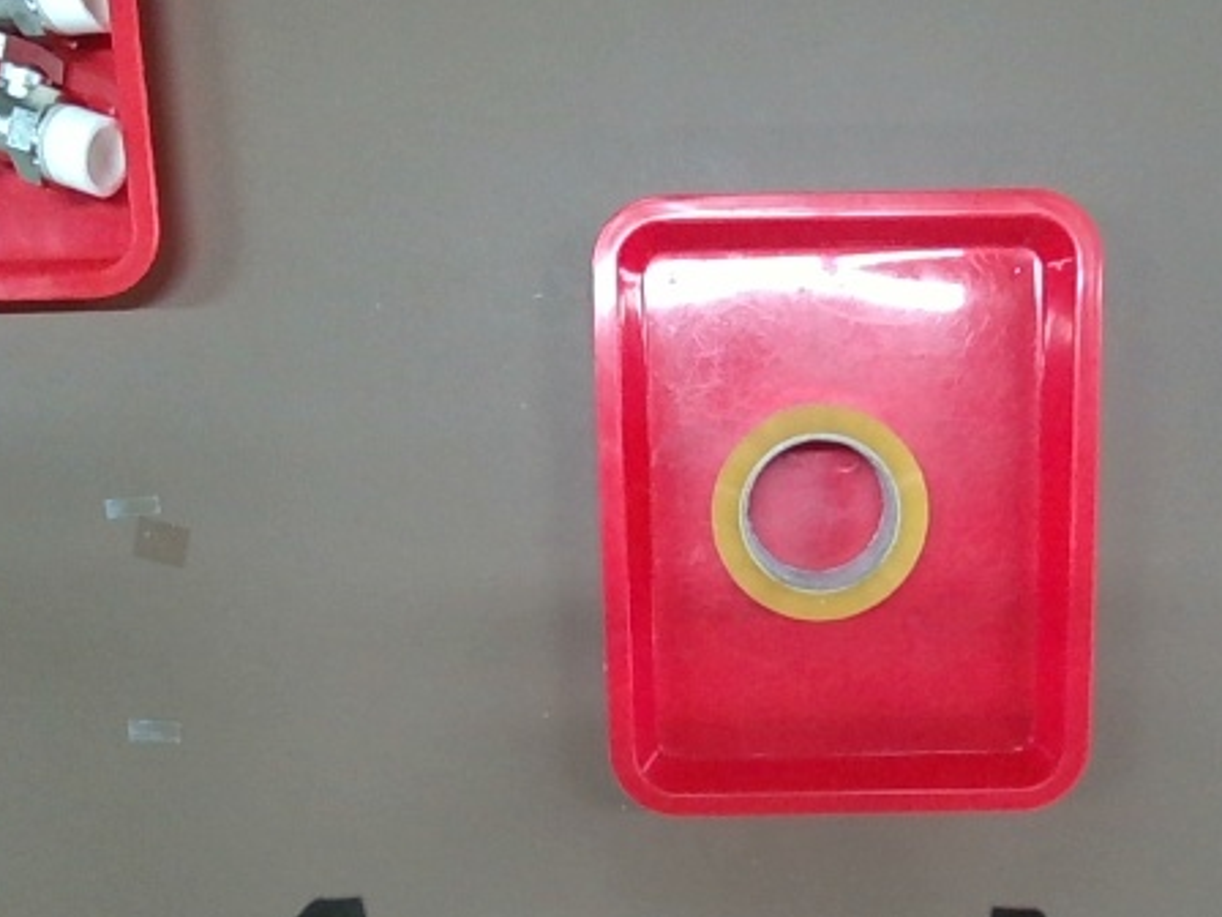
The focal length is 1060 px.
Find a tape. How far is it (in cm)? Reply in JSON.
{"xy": [844, 590], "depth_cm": 54.7}
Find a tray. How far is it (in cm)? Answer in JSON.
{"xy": [833, 367], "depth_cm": 58.0}
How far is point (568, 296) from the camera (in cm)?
57.7
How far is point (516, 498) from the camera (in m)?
0.593
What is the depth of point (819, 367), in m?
0.580
